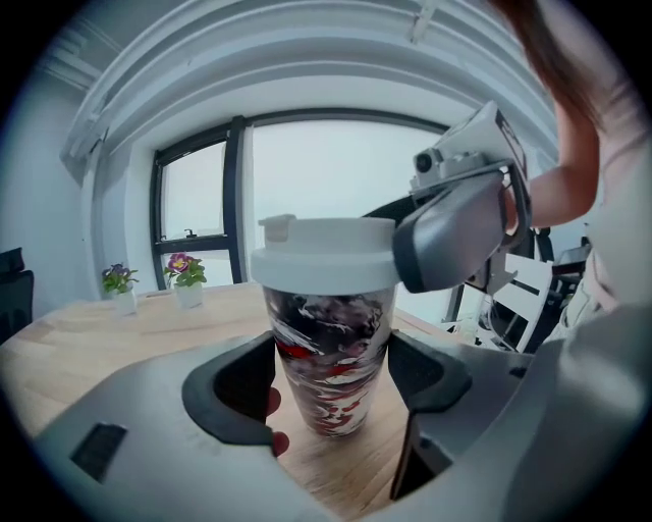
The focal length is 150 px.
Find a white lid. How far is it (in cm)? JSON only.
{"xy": [340, 256], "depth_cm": 5.1}
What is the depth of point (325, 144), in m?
0.898
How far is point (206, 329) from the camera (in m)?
0.250
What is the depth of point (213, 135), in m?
0.798
